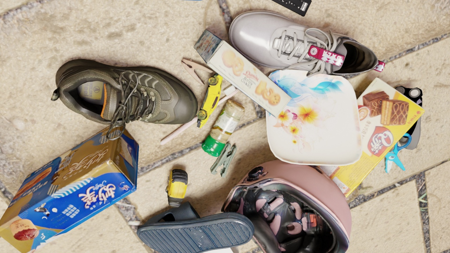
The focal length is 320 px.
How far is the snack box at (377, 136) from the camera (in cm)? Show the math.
Opposite edges: (400, 93), (327, 175)
True size across the view ≈ 22.5 cm
Apparent size = √((400 − 327)² + (175 − 93)²) = 110 px
Depth = focal length × true size / apparent size = 320 × 22.5 / 110 = 65.5 cm
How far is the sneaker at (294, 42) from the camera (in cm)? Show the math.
Opposite edges: (231, 21), (379, 70)
True size across the view ≈ 26.5 cm
Apparent size = √((379 − 231)² + (70 − 21)²) = 156 px
Depth = focal length × true size / apparent size = 320 × 26.5 / 156 = 54.4 cm
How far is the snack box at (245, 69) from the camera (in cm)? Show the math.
Opposite edges: (198, 39), (284, 107)
True size across the view ≈ 18.1 cm
Apparent size = √((284 − 198)² + (107 − 39)²) = 110 px
Depth = focal length × true size / apparent size = 320 × 18.1 / 110 = 52.7 cm
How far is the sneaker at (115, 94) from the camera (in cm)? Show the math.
Opposite edges: (51, 96), (196, 113)
True size across the view ≈ 23.2 cm
Apparent size = √((196 − 51)² + (113 − 96)²) = 146 px
Depth = focal length × true size / apparent size = 320 × 23.2 / 146 = 50.8 cm
